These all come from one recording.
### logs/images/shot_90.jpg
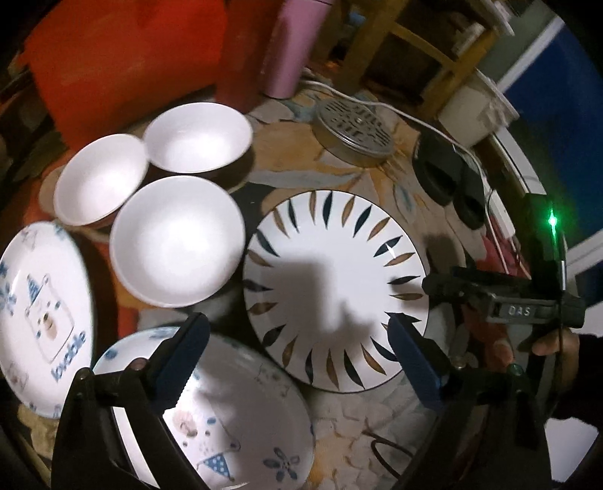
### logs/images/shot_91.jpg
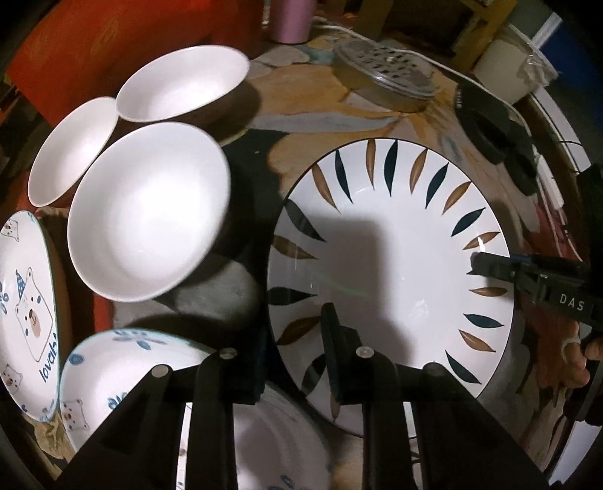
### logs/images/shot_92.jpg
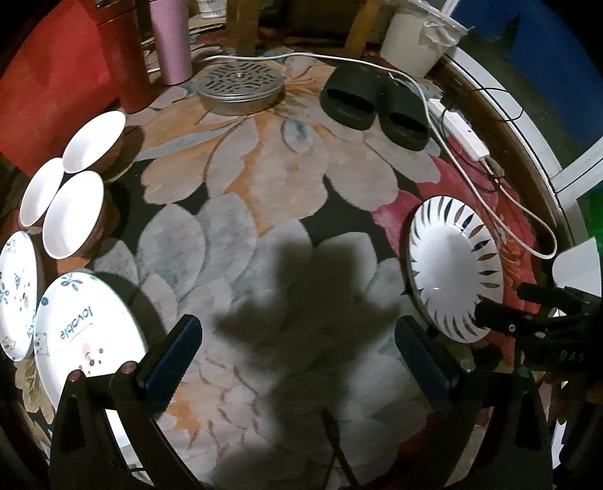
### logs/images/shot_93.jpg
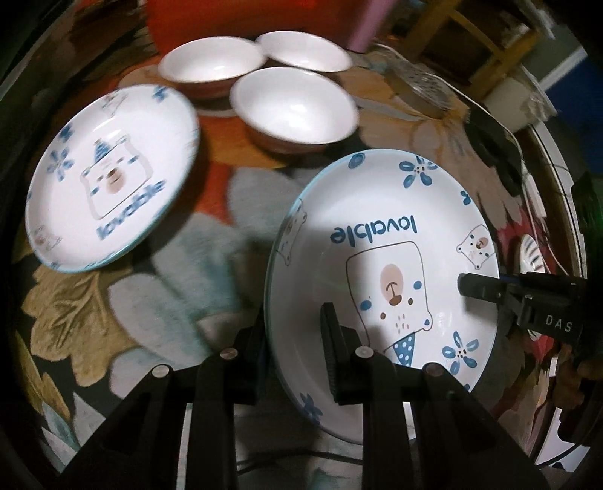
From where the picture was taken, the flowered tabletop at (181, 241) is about 16.3 centimetres away.
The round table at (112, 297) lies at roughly 13.6 centimetres from the camera.
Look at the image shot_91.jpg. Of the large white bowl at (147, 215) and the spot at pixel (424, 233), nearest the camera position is the large white bowl at (147, 215).
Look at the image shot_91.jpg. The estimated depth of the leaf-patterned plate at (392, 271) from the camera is 14.8 centimetres.
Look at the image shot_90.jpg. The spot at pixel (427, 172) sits 35.0 centimetres from the camera.
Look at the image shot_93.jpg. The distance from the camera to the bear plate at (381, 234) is 14.6 centimetres.
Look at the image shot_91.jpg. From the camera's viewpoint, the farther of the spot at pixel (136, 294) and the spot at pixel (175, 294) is the spot at pixel (175, 294).
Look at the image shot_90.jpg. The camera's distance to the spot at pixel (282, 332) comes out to 19.4 centimetres.
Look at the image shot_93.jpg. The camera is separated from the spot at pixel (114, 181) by 14.8 centimetres.
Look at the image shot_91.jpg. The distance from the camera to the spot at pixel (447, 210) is 15.9 centimetres.
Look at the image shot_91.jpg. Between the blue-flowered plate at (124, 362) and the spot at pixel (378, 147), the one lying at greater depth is the spot at pixel (378, 147).
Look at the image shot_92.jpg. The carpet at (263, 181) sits 26.1 centimetres from the camera.
